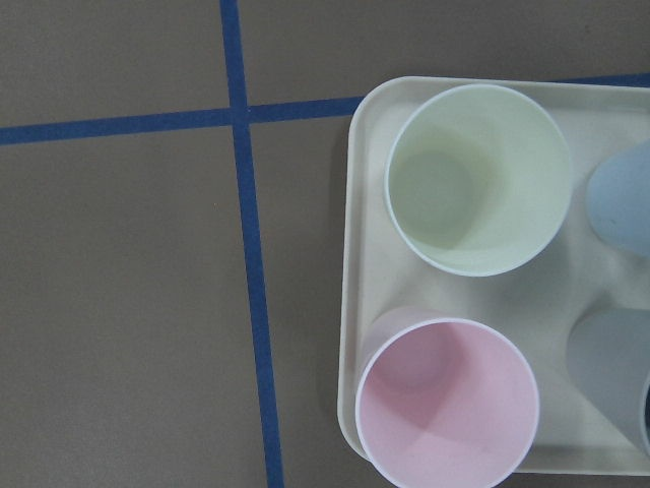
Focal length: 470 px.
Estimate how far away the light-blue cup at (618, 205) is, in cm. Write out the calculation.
True size: about 4.9 cm
Opposite edges: (618, 154), (618, 246)
Apparent size = 246 - 154 = 92 px
Distance = focal length * true size / apparent size = 470 * 4.9 / 92 = 25.0 cm
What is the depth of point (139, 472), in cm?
28.0
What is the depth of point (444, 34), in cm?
26.8
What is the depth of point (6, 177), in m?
0.27
